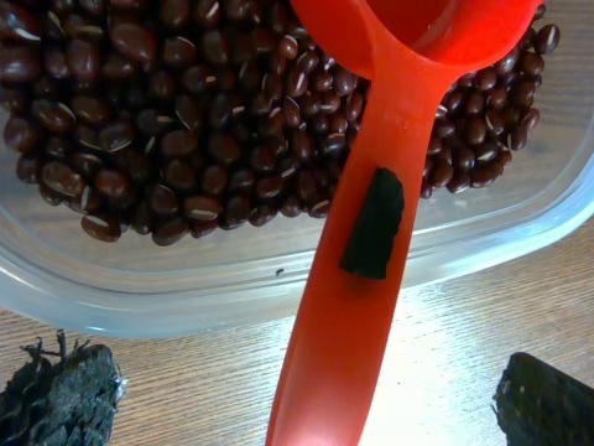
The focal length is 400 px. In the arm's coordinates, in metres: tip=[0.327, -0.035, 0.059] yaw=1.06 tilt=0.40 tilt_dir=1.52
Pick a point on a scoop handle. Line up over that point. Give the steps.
Scoop handle: at (345, 314)
Spot straight below the gripper: (252, 269)
Offset right in the image ≈ -0.002 m
Offset up in the image ≈ 0.025 m, after correcting for the viewing angle (in raw pixels, the point is below the landing spot)
Image right, in the arm's axes = (cos(yaw), sin(yaw)) = (cos(1.06), sin(1.06)) = (0.489, 0.872)
Image up, in the arm's axes = (-sin(yaw), cos(yaw)) = (-0.872, 0.489)
Move = offset right * image right + offset up * image up = -0.002 * (0.489, 0.872) + 0.025 * (-0.872, 0.489) = (-0.023, 0.010) m
Target = tip + move = (0.327, -0.035) + (-0.023, 0.010) = (0.304, -0.025) m
Distance to move = sqrt((-0.023)^2 + 0.010^2) = 0.025 m
Lined up to begin with (within 0.02 m)? 0.025 >= 0.02, so no
